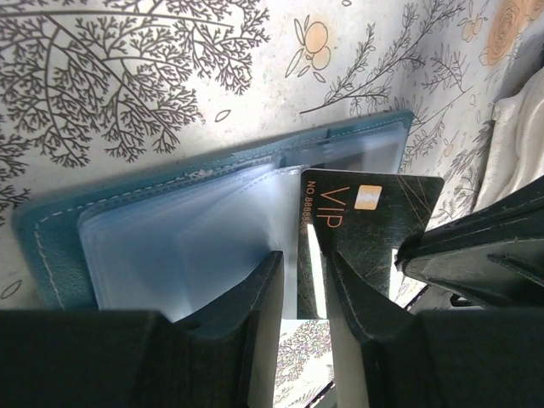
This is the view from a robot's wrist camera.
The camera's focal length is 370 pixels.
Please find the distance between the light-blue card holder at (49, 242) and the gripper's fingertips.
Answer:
87mm.
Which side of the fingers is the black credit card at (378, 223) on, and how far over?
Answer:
Right by 29mm.
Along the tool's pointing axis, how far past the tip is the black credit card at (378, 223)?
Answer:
8mm.
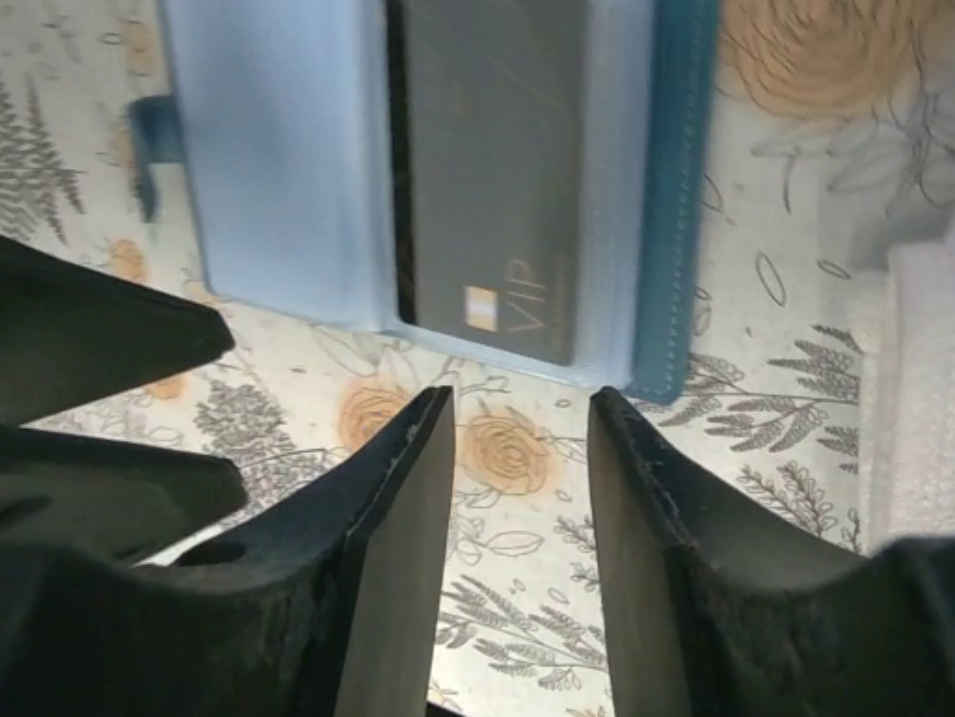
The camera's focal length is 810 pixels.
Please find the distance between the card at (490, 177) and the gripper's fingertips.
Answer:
62mm.
